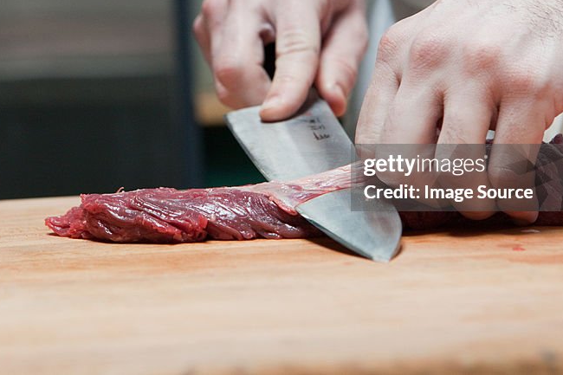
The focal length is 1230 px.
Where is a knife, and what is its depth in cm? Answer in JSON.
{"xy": [316, 157], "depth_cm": 84.8}
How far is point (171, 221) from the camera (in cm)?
77.1
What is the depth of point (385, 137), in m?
0.762
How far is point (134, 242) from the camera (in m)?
0.785
